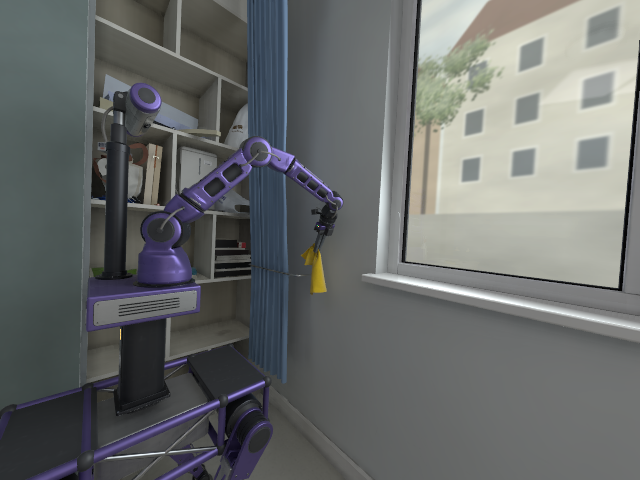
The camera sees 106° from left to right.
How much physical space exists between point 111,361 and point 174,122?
122.2cm

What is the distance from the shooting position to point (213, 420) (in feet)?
4.48

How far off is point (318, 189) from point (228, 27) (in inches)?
52.38

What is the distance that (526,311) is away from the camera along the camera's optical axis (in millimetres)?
605

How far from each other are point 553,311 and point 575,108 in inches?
85.36

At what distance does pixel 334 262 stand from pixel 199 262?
88.1cm

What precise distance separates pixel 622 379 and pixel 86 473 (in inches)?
46.11

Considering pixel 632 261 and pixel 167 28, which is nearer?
pixel 632 261

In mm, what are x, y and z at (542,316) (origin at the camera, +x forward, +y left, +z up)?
(583, -537, -185)

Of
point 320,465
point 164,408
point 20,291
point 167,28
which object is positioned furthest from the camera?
point 167,28

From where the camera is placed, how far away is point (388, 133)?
3.301ft

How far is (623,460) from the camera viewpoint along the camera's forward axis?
1.733 feet

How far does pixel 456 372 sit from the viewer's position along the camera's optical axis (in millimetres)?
771

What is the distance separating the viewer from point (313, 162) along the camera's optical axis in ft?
4.24

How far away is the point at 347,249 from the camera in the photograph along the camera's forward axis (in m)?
1.11

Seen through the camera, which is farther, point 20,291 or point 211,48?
point 211,48

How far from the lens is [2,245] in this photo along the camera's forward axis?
0.75 m

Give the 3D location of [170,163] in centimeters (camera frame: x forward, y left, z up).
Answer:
(121.7, 75.3, 38.5)

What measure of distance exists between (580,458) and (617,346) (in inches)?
11.35

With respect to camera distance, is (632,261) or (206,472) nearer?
(632,261)

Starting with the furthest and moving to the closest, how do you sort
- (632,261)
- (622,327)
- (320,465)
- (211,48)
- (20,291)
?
(211,48) > (320,465) > (20,291) > (632,261) > (622,327)

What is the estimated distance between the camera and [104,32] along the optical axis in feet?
3.44

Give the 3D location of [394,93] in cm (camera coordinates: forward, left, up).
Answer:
(102.1, -31.5, 61.9)
